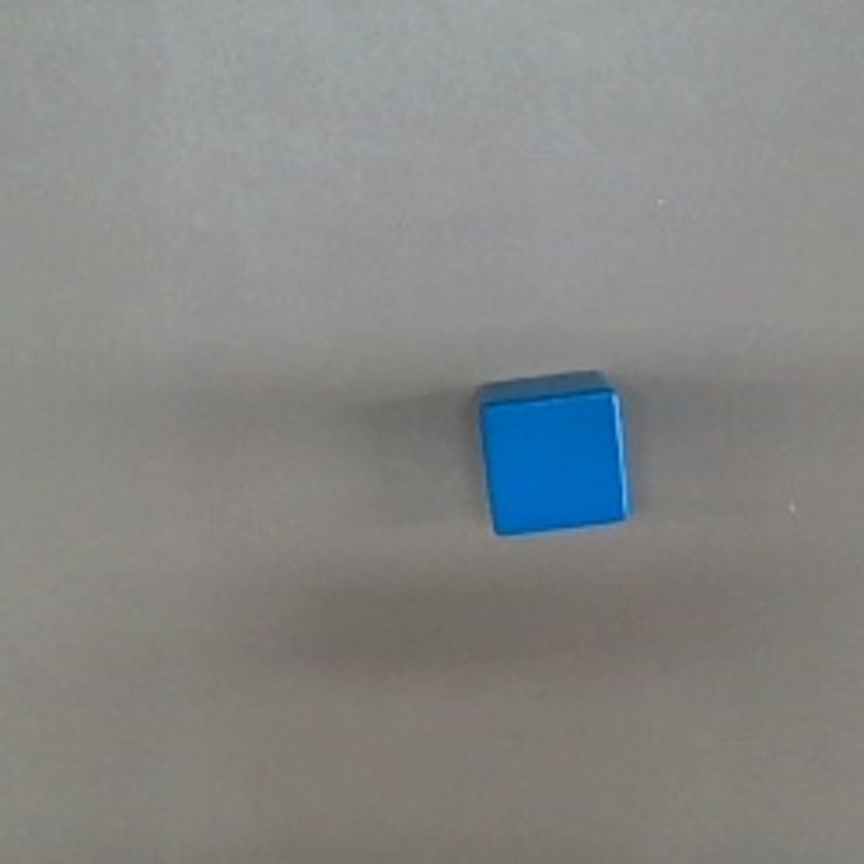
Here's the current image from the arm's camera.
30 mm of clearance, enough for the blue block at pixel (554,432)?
No
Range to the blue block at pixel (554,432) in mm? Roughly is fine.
484 mm
